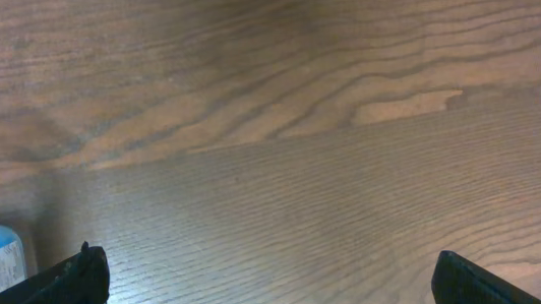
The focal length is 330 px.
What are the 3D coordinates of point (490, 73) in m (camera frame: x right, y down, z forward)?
(0.222, -0.079, 0.332)

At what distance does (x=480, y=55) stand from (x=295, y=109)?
20.4 cm

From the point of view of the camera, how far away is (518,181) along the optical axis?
1.101 feet

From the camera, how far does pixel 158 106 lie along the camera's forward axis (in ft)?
0.86

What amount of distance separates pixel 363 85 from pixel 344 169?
78mm

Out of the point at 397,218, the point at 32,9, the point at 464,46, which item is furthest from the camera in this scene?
the point at 464,46

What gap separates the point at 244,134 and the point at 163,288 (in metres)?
0.14

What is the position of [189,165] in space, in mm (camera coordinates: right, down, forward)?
(-65, 11, 266)

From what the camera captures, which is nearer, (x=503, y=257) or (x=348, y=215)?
(x=348, y=215)

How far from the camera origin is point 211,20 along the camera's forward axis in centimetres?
27.3

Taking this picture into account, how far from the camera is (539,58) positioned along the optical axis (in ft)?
1.14

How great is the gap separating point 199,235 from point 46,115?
147 millimetres

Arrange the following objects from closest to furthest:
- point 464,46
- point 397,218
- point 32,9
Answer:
point 32,9 → point 397,218 → point 464,46

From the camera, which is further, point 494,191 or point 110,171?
point 494,191

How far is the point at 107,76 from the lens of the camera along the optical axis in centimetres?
25.4

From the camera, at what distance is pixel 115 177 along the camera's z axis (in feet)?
0.83

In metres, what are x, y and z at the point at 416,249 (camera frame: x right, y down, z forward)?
(0.137, 0.092, 0.308)

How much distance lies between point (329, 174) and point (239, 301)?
5.18 inches

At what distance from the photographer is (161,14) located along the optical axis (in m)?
0.26

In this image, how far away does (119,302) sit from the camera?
0.25 meters

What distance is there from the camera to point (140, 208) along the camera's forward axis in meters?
0.26

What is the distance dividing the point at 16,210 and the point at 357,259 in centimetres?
27.5
